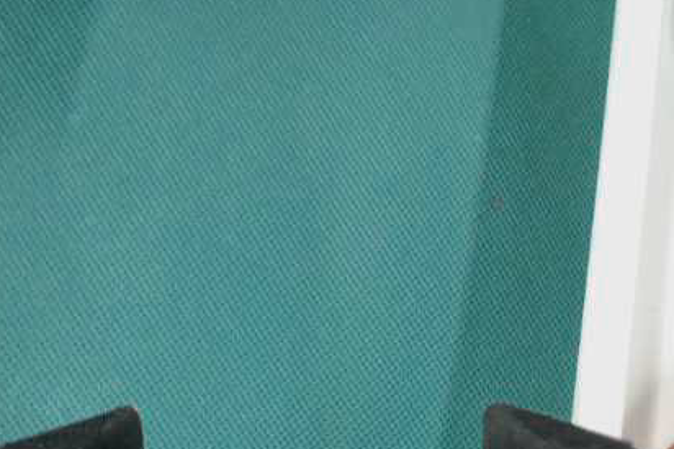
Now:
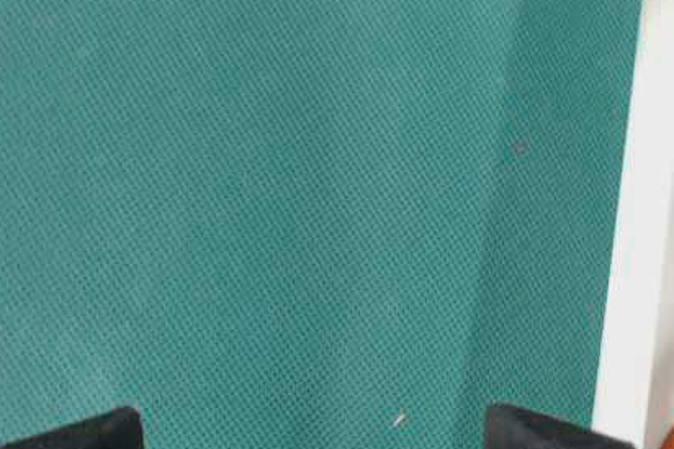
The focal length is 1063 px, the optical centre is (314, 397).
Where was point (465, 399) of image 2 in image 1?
[446, 446]
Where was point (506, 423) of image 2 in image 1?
on the gripper
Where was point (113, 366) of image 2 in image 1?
hidden
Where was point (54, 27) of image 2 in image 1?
[46, 93]
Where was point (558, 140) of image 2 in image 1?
[534, 194]
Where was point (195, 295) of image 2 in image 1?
[183, 349]
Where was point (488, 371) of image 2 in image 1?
[468, 419]
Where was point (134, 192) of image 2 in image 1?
[124, 251]
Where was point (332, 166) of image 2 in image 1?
[315, 223]
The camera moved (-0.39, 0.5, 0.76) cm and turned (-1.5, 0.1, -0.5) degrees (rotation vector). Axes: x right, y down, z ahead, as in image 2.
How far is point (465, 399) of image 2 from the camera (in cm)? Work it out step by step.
Same point in image 1: (446, 446)
Lens distortion: small
With the camera's turn undone = (446, 446) rotated by (1.5, -0.1, 0.5) degrees = (444, 419)
Shift in x = 444 - 465 = -21 px
Pixels from centre = 444 - 314 = 130 px
Depth = (focal length × move right - pixels from centre × move ahead) / shift = (1063 × (-0.39) - 130 × 0.76) / (-21) = (-414.57 - 98.8) / (-21) = -513.37 / (-21) = 24.4 cm
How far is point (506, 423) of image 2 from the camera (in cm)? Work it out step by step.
Same point in image 1: it moves with the camera, so can't triangulate
Depth by eye ≈ 14.5 cm
